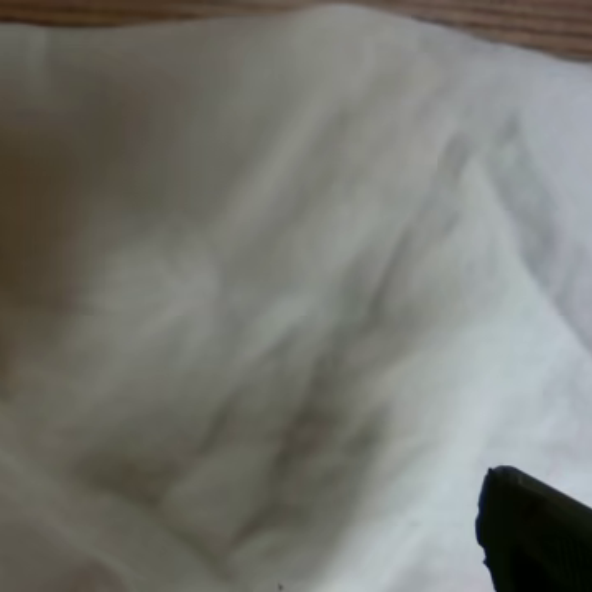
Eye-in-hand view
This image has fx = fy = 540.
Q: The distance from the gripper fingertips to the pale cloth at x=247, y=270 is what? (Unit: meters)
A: I'd put it at 0.063 meters.
